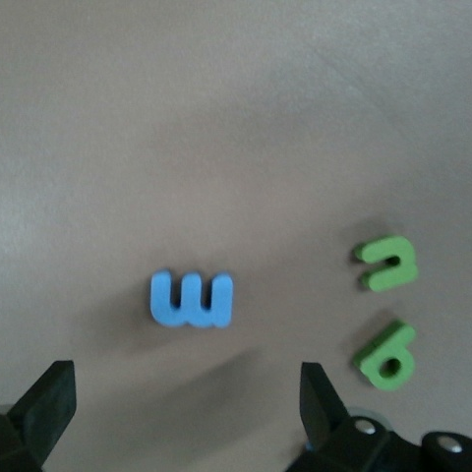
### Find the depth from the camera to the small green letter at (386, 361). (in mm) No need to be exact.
190

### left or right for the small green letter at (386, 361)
right

